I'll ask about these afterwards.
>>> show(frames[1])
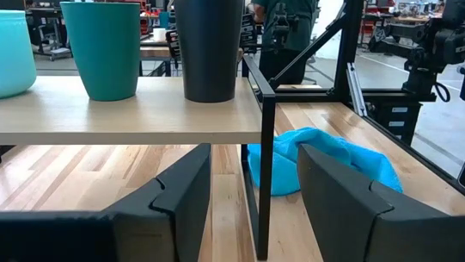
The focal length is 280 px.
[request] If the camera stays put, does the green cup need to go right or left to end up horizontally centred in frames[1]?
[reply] right
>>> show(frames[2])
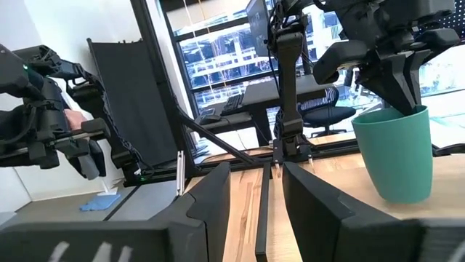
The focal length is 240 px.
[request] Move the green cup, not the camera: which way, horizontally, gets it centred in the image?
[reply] left
